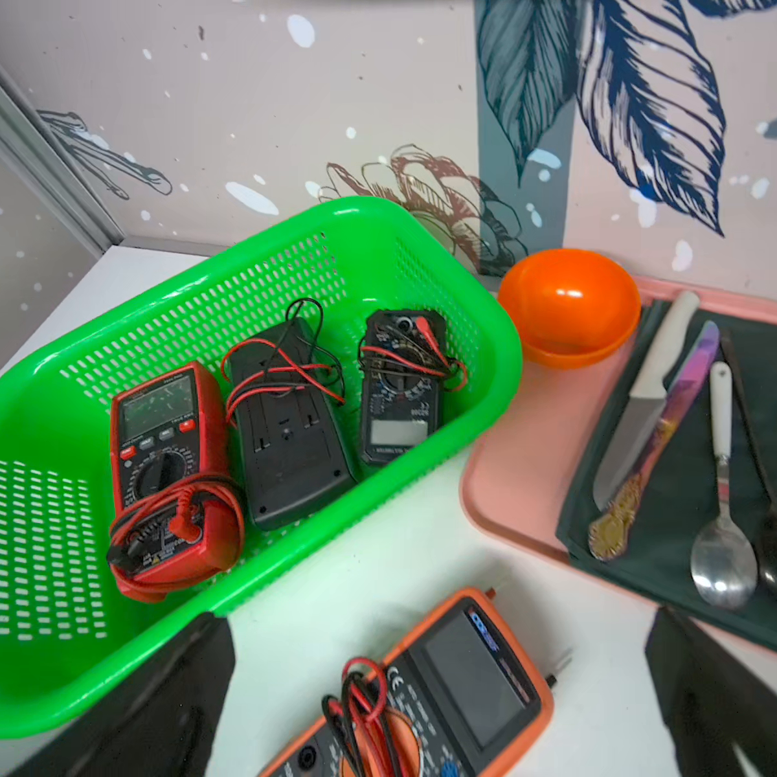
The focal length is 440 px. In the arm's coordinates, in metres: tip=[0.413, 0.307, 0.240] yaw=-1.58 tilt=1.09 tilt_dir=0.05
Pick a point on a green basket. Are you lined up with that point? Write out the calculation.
Green basket: pixel (43, 632)
Where the gripper would land if lowered straight down: (476, 685)
Gap right in the picture ≈ -0.271 m
Gap up in the picture ≈ 0.024 m
Picture right, in the arm's axes = (cos(yaw), sin(yaw)) = (cos(-1.58), sin(-1.58)) = (-0.009, -1.000)
Picture up, in the arm's axes = (-sin(yaw), cos(yaw)) = (1.000, -0.009)
Move = gap right × picture right + gap up × picture up = -0.271 × (-0.009, -1.000) + 0.024 × (1.000, -0.009) = (0.026, 0.271) m
Goal = tip + move = (0.413, 0.307) + (0.026, 0.271) = (0.439, 0.578) m
Distance to move = √(0.026² + 0.271²) = 0.272 m
Lined up (within 0.02 m)? 0.272 ≥ 0.02, so no
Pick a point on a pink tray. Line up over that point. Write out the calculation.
Pink tray: pixel (522, 462)
Where the gripper would land if lowered straight down: (476, 685)
Gap right in the picture ≈ 0.042 m
Gap up in the picture ≈ 0.140 m
Picture right, in the arm's axes = (cos(yaw), sin(yaw)) = (cos(-1.58), sin(-1.58)) = (-0.009, -1.000)
Picture up, in the arm's axes = (-sin(yaw), cos(yaw)) = (1.000, -0.009)
Move = gap right × picture right + gap up × picture up = 0.042 × (-0.009, -1.000) + 0.140 × (1.000, -0.009) = (0.140, -0.043) m
Goal = tip + move = (0.413, 0.307) + (0.140, -0.043) = (0.553, 0.264) m
Distance to move = √(0.140² + (-0.043)²) = 0.146 m
Lined up already (within 0.02 m)? 0.146 ≥ 0.02, so no
